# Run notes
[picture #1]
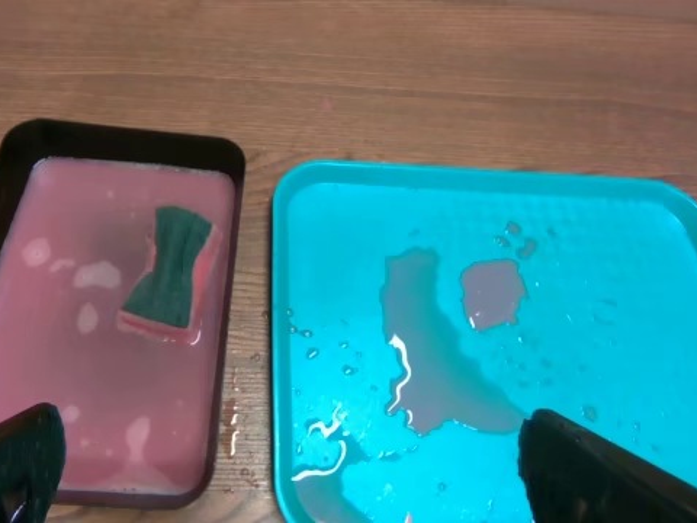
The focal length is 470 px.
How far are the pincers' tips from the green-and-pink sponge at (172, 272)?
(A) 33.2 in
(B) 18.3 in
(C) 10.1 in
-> C
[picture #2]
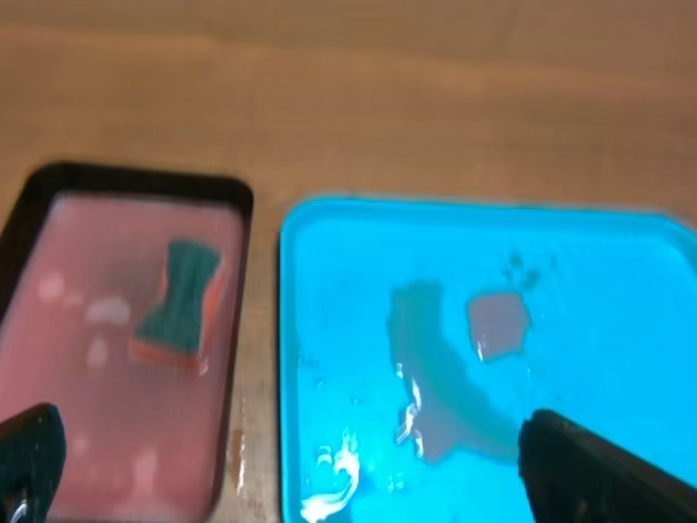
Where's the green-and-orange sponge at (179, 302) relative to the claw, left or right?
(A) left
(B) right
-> A
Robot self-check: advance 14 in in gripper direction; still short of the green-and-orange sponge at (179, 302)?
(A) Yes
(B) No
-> B
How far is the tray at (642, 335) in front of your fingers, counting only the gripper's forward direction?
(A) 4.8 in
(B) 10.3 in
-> B
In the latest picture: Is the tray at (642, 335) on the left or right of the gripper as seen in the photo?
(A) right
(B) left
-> A
